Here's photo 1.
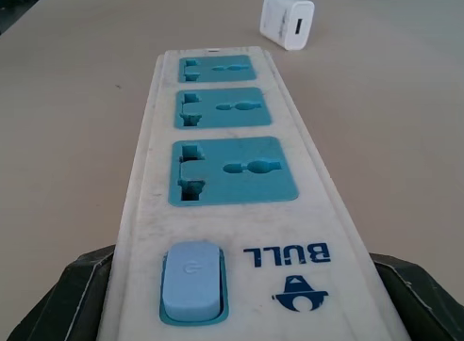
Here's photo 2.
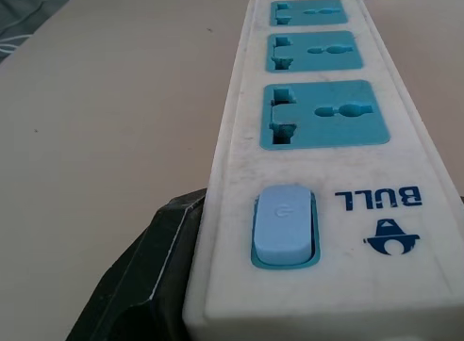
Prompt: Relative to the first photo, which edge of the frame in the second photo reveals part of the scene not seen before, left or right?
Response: left

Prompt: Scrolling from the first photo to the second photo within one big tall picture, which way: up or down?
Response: down

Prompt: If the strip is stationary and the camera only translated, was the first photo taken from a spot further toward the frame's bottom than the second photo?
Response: no

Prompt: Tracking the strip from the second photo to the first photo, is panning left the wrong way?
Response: no

